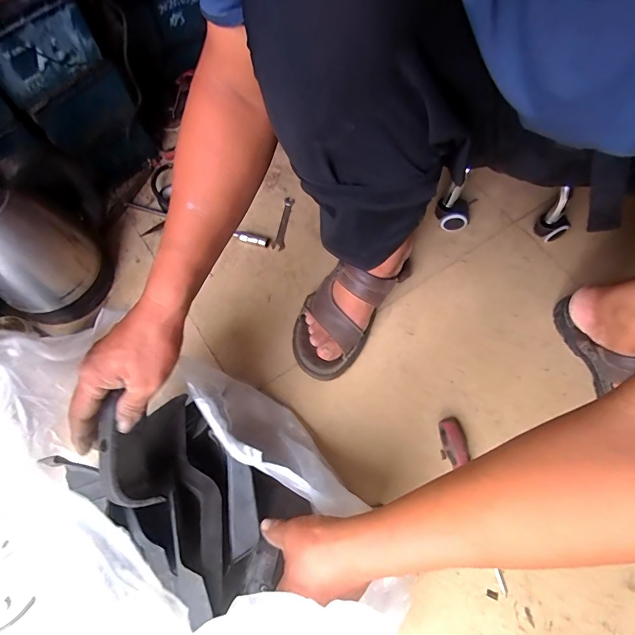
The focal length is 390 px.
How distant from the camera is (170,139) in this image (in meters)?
0.86

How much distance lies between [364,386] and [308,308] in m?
0.15

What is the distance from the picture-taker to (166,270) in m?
0.39

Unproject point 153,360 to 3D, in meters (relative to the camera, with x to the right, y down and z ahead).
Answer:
(-0.154, 0.041, 0.367)

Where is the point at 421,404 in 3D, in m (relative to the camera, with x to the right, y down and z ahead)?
(0.162, 0.136, 0.615)

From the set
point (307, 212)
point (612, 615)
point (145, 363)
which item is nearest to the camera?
point (145, 363)

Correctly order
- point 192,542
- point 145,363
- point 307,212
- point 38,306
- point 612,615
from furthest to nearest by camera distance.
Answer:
point 307,212 → point 38,306 → point 612,615 → point 192,542 → point 145,363

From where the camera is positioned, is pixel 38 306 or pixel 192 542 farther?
pixel 38 306

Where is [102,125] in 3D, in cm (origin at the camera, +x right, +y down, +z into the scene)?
(-37.8, -33.8, 68.9)

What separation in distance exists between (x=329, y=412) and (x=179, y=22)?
830mm

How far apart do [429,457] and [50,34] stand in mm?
829

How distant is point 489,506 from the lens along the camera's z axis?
0.26m

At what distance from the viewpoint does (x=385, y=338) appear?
2.174ft

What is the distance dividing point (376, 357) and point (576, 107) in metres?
0.46

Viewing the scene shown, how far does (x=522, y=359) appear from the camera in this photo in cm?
65.1

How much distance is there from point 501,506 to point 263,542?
11.47 inches

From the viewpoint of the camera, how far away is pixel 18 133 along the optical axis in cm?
60.4

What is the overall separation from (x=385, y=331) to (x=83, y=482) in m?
0.47

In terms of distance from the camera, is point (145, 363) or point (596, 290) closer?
point (145, 363)

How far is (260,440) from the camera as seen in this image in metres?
0.52

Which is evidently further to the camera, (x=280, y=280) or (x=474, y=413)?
(x=280, y=280)

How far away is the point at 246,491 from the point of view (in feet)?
1.51

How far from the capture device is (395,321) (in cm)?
67.4
